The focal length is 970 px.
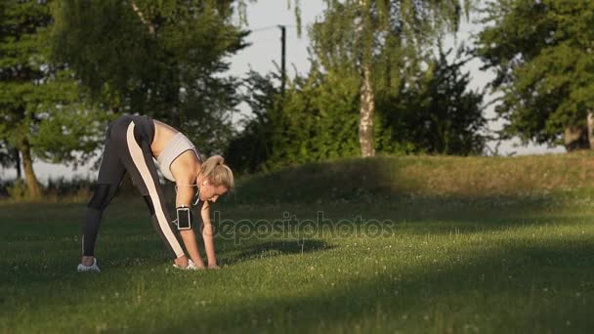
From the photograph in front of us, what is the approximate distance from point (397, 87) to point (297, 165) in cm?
546

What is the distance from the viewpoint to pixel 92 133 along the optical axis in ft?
163

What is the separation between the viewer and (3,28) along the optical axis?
2062 inches

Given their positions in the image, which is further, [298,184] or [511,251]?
[298,184]

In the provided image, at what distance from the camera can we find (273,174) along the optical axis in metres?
40.8

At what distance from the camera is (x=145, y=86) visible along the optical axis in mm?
46938

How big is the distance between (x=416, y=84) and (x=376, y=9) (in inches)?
392

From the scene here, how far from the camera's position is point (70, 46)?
44.7 meters

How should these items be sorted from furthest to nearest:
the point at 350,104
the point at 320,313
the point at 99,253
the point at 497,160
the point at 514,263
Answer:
1. the point at 350,104
2. the point at 497,160
3. the point at 99,253
4. the point at 514,263
5. the point at 320,313

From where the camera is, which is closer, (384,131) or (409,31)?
(409,31)

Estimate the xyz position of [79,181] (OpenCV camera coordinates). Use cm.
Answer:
(-1213, 79, 5425)

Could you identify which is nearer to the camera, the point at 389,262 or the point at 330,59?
the point at 389,262

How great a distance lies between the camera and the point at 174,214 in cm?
3228

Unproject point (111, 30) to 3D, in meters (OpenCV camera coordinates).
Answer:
(-8.48, -6.24, 44.53)

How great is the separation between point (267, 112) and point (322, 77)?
3460 millimetres

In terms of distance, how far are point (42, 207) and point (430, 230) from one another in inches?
993

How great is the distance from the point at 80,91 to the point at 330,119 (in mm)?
12355

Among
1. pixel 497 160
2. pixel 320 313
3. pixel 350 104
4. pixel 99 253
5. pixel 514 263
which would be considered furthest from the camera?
pixel 350 104

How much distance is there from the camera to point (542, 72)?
46562 mm

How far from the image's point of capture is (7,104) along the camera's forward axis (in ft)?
168

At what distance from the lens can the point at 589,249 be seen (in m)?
13.6

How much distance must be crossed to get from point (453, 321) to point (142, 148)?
16.8 ft

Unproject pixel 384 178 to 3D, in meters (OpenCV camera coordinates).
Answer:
(3.39, 0.44, 37.69)
